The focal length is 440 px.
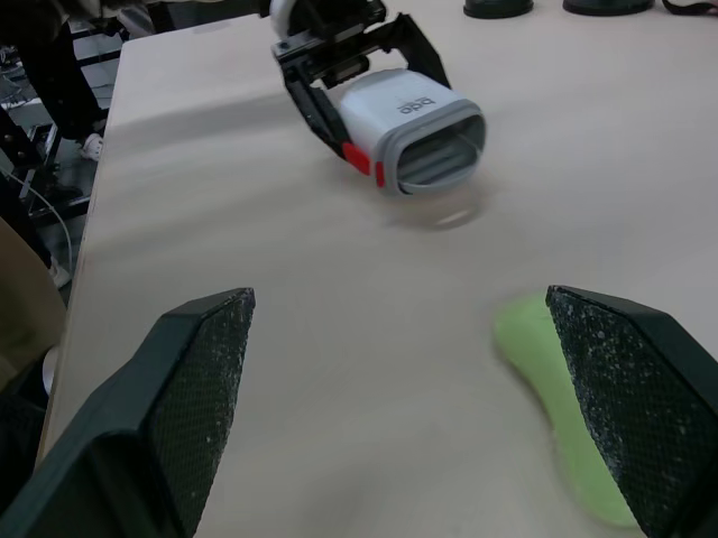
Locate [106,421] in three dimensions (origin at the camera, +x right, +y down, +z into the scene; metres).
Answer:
(-0.033, 0.019, 0.055)

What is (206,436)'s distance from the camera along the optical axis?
0.237 ft

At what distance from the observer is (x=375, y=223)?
9.96 inches

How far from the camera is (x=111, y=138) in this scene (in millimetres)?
419

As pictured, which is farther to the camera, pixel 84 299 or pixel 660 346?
pixel 84 299

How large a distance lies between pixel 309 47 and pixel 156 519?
264 millimetres

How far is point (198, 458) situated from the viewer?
0.226 ft

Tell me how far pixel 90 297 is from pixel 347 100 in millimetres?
183

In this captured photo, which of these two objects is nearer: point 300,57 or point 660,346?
point 660,346

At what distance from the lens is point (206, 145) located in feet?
1.220

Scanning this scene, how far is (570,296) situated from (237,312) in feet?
0.232

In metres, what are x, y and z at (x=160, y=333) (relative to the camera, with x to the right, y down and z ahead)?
(-0.032, 0.010, 0.070)

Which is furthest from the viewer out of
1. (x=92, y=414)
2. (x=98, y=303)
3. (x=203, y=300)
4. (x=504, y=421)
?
(x=98, y=303)

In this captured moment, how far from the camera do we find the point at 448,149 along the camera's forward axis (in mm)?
249

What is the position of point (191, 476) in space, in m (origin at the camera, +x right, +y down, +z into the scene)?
(-0.026, 0.032, 0.066)

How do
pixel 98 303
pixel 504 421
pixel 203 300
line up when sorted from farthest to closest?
pixel 98 303, pixel 504 421, pixel 203 300

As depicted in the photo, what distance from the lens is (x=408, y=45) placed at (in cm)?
28.0

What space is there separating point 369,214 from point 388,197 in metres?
0.020

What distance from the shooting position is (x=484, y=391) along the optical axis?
0.164 meters

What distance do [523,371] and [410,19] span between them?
0.226 m

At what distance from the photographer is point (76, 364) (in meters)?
0.203

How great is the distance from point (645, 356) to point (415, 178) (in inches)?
7.32

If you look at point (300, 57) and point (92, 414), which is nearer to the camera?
point (92, 414)
